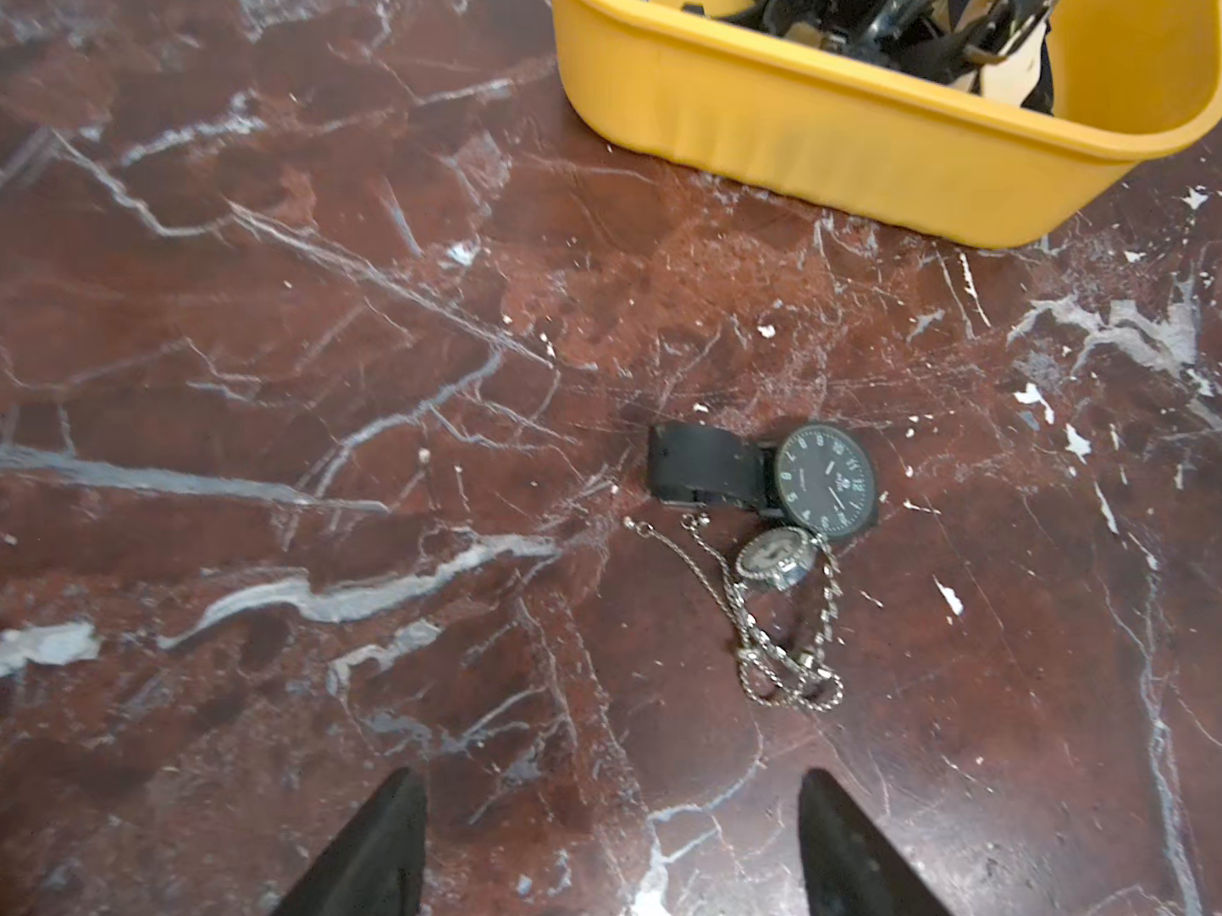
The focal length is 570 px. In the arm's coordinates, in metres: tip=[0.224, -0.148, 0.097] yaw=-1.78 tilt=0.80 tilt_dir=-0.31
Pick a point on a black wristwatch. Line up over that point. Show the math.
Black wristwatch: at (803, 480)
Going straight down, the gripper lands at: (589, 745)
Gap right in the image ≈ 0.073 m
Gap up in the image ≈ 0.080 m
Image right, in the arm's axes = (cos(yaw), sin(yaw)) = (cos(-1.78), sin(-1.78)) = (-0.208, -0.978)
Image up, in the arm's axes = (-sin(yaw), cos(yaw)) = (0.978, -0.208)
Move = gap right × image right + gap up × image up = 0.073 × (-0.208, -0.978) + 0.080 × (0.978, -0.208) = (0.063, -0.088) m
New position = tip + move = (0.224, -0.148) + (0.063, -0.088) = (0.287, -0.236) m
Distance to move = √(0.063² + (-0.088)²) = 0.108 m
Already lined up (within 0.02 m)? 0.108 ≥ 0.02, so no
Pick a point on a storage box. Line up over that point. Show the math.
Storage box: at (809, 124)
Going straight down, the gripper lands at: (589, 745)
Gap right in the image ≈ 0.073 m
Gap up in the image ≈ 0.191 m
Image right, in the arm's axes = (cos(yaw), sin(yaw)) = (cos(-1.78), sin(-1.78)) = (-0.208, -0.978)
Image up, in the arm's axes = (-sin(yaw), cos(yaw)) = (0.978, -0.208)
Move = gap right × image right + gap up × image up = 0.073 × (-0.208, -0.978) + 0.191 × (0.978, -0.208) = (0.172, -0.111) m
New position = tip + move = (0.224, -0.148) + (0.172, -0.111) = (0.396, -0.259) m
Distance to move = √(0.172² + (-0.111)²) = 0.205 m
Already lined up (within 0.02 m)? 0.205 ≥ 0.02, so no
